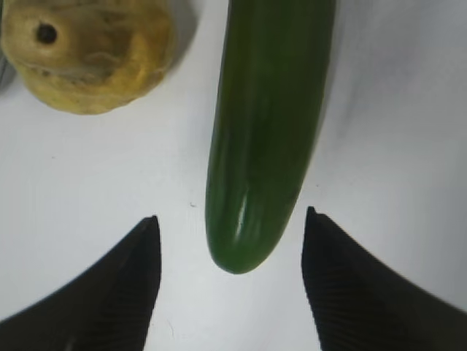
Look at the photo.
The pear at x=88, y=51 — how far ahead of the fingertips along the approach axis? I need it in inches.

1

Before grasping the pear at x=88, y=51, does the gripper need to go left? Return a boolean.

true

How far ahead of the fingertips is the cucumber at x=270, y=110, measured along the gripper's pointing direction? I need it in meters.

0.05

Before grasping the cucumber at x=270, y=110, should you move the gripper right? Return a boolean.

true

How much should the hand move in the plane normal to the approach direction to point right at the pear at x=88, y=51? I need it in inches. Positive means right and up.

-2, 2

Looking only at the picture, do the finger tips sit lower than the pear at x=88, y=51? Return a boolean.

true

